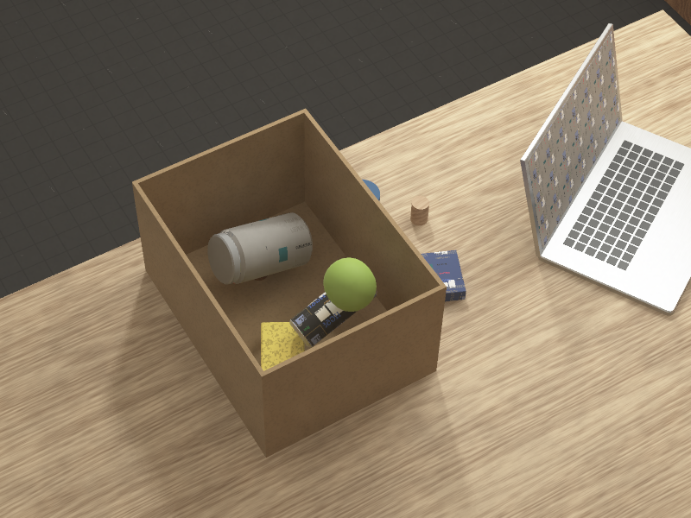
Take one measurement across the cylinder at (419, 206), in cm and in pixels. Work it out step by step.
Physical size ≈ 5.0 cm
Edges: (418, 225), (421, 196)
Size in the image = √((421 - 418)² + (225 - 196)²) = 29 px
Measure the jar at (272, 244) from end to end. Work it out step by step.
Physical size ≈ 16.5 cm
Edges: (209, 263), (310, 234)
Size in the image = √((310 - 209)² + (263 - 234)²) = 105 px
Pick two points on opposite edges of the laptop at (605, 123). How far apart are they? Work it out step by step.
Physical size ≈ 42.8 cm
Edges: (605, 28), (605, 287)
Size in the image = 287 - 28 = 259 px
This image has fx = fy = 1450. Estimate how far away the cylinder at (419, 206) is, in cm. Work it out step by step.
Distance = focal length · physical size / size in the image = 1450 · 5.0 / 29 = 250.0 cm
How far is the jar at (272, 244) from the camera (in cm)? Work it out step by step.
Distance = focal length · physical size / size in the image = 1450 · 16.5 / 105 = 227.9 cm
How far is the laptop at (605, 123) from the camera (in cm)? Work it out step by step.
Distance = focal length · physical size / size in the image = 1450 · 42.8 / 259 = 239.6 cm
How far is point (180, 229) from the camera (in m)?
2.308
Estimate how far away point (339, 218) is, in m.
2.325
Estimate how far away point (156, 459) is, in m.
2.138
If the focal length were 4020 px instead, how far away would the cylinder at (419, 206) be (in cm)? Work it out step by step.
Distance = focal length · physical size / size in the image = 4020 · 5.0 / 29 = 693.1 cm
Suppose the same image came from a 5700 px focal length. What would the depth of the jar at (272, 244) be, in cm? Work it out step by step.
Distance = focal length · physical size / size in the image = 5700 · 16.5 / 105 = 895.7 cm
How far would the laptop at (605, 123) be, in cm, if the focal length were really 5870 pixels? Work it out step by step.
Distance = focal length · physical size / size in the image = 5870 · 42.8 / 259 = 970.0 cm
